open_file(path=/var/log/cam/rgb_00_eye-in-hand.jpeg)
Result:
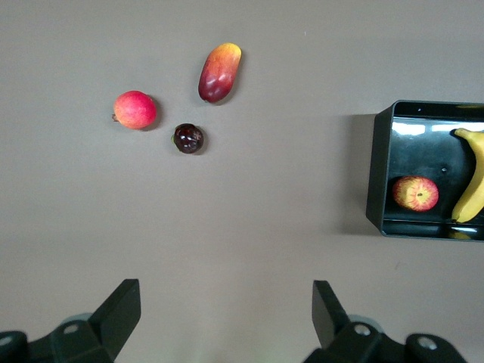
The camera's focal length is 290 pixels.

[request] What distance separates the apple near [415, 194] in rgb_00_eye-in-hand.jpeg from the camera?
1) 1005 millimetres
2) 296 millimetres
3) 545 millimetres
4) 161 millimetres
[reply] 3
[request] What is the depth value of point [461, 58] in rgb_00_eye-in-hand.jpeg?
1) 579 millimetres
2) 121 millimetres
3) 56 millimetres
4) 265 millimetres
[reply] 1
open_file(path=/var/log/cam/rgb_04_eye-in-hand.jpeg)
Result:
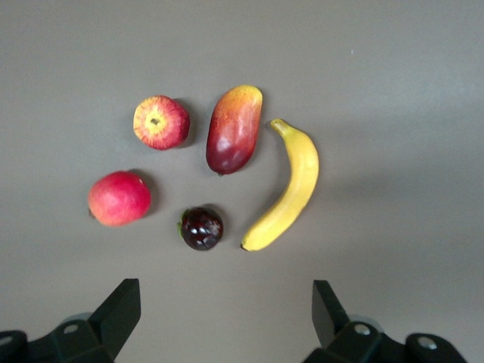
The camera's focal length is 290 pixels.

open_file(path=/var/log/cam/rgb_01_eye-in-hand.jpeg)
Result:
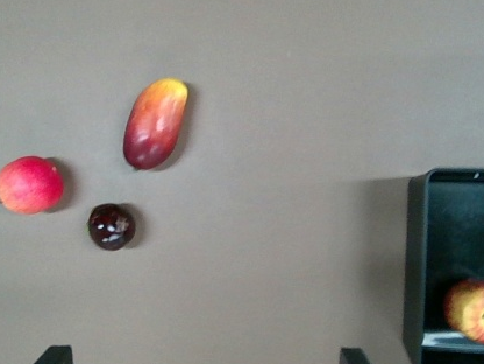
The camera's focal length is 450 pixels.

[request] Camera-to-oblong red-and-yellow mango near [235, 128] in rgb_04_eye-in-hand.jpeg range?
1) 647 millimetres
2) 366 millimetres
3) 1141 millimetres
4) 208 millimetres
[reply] 2
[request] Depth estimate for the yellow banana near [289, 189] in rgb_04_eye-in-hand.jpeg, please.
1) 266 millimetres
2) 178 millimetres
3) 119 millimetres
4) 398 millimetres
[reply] 4
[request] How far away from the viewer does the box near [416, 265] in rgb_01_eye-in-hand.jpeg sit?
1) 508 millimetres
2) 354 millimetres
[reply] 1
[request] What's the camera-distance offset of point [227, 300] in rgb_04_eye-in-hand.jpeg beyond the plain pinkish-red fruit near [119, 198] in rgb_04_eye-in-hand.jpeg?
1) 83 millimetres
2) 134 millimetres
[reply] 1
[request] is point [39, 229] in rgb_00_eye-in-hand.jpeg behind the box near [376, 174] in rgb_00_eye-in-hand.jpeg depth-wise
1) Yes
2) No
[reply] 1
